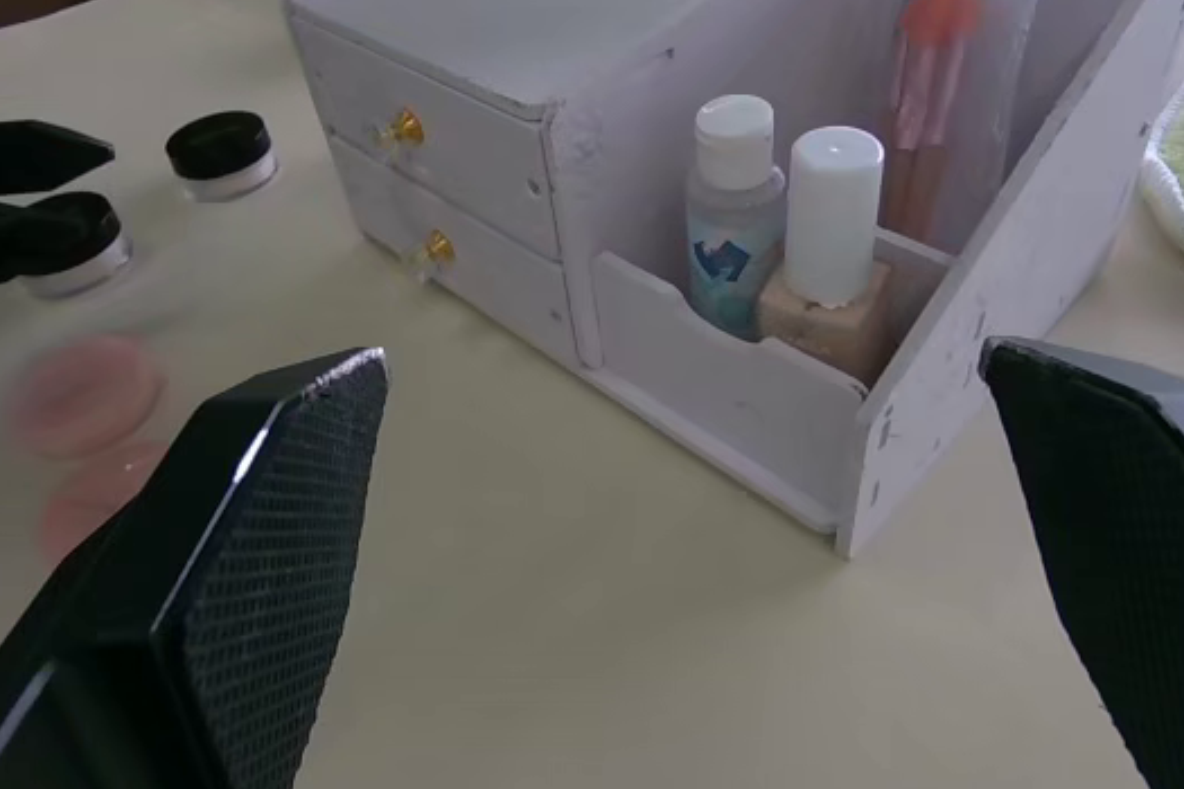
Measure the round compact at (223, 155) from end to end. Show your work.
Actual size ≈ 5.1 cm
Opposite edges: (176, 172), (270, 140)
Apparent size = √((270 - 176)² + (172 - 140)²) = 99 px
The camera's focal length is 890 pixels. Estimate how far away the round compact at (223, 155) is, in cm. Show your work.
Distance = focal length × actual size / apparent size = 890 × 5.1 / 99 = 45.8 cm
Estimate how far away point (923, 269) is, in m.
0.253
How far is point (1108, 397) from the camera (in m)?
0.078
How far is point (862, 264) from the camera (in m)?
0.247
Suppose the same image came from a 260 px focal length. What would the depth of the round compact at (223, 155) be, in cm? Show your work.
Distance = focal length × actual size / apparent size = 260 × 5.1 / 99 = 13.4 cm
